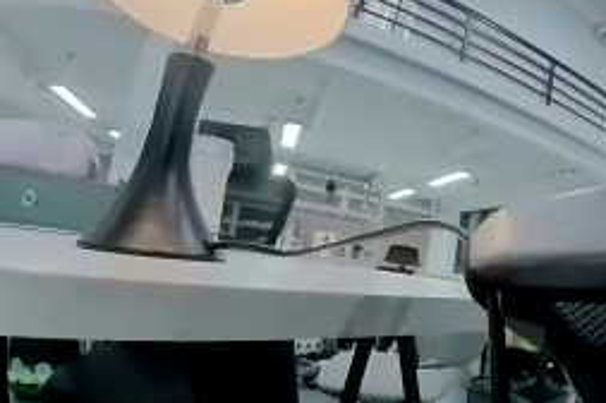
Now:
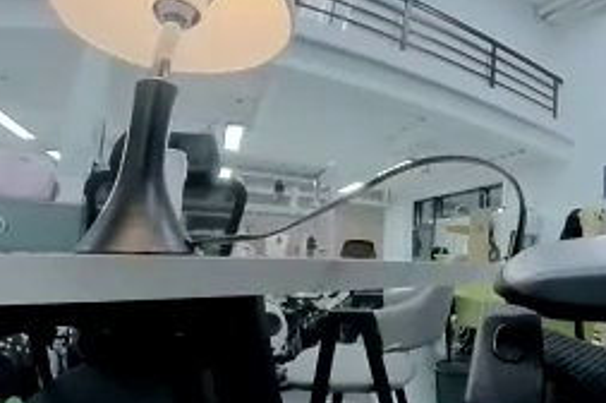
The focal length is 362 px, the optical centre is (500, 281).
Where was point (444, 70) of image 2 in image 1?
[502, 84]
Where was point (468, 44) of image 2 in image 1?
[527, 60]
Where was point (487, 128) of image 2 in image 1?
[541, 145]
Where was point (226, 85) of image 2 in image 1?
[284, 82]
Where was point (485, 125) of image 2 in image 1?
[539, 142]
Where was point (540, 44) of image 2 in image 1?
[598, 64]
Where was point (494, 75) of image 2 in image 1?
[551, 93]
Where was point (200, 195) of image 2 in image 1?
[249, 187]
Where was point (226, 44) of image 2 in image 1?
[276, 26]
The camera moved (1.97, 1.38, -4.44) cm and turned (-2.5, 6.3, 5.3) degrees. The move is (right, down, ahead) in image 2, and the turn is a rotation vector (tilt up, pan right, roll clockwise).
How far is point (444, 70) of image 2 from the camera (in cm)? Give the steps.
Same point in image 1: (502, 84)
Lens distortion: too large to triangulate
Depth ≈ 357.0 cm
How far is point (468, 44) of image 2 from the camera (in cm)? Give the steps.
Same point in image 1: (527, 60)
Lens distortion: too large to triangulate
Depth ≈ 391.0 cm
